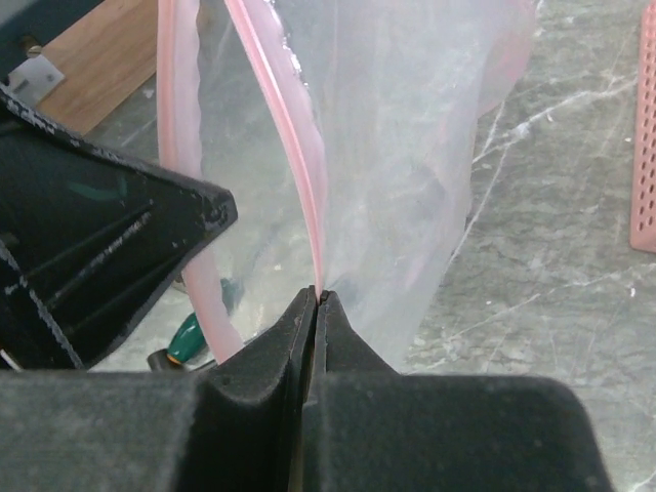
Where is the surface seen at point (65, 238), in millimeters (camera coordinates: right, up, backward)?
(-70, 2, -119)

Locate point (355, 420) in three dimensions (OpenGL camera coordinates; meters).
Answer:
(0.002, -0.012, -0.032)

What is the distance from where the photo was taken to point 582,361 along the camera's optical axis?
38.7cm

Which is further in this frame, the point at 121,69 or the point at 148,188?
the point at 121,69

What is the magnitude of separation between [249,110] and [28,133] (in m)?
0.401

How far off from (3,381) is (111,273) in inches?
4.04

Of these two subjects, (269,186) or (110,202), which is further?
(269,186)

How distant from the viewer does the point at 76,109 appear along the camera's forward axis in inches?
19.73

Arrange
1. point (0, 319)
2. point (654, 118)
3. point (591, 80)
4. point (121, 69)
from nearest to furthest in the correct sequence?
1. point (0, 319)
2. point (654, 118)
3. point (591, 80)
4. point (121, 69)

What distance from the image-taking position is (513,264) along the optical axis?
41.5 centimetres

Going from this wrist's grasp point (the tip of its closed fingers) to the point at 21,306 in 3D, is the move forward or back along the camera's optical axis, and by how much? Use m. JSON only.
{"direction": "back", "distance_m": 0.049}

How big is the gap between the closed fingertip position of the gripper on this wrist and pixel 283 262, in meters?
0.293

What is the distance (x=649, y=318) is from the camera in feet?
1.280

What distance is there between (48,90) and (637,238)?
0.631 metres

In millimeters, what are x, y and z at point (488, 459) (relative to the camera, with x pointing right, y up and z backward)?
(11, -14, -30)

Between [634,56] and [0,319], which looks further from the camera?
[634,56]

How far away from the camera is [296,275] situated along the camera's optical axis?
1.427 ft

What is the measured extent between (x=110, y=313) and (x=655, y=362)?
439mm

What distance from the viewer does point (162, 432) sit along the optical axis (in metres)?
0.031

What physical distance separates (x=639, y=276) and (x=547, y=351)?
0.364ft

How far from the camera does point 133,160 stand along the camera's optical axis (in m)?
0.129

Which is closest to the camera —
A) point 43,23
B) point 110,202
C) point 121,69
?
point 110,202

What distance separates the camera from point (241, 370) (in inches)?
3.17

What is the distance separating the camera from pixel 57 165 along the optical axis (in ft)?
0.370

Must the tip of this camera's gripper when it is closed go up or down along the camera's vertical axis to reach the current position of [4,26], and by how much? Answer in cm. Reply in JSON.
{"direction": "up", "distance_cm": 14.3}

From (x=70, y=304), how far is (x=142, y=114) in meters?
0.439

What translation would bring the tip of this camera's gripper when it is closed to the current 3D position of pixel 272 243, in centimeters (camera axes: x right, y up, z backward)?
(-5.2, 2.1, -29.7)
